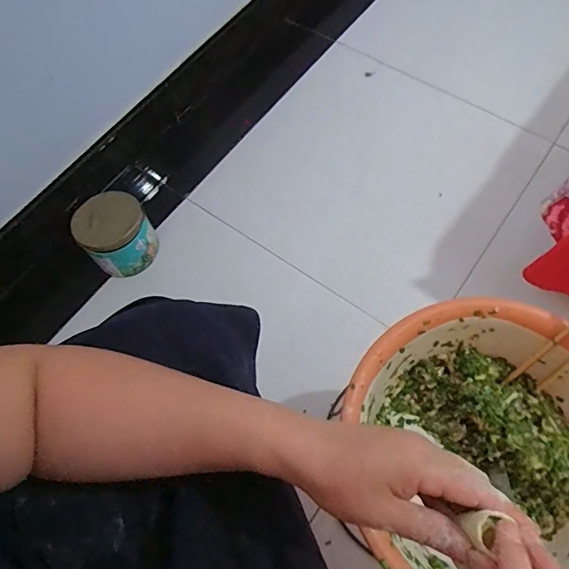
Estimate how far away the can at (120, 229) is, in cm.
92.6
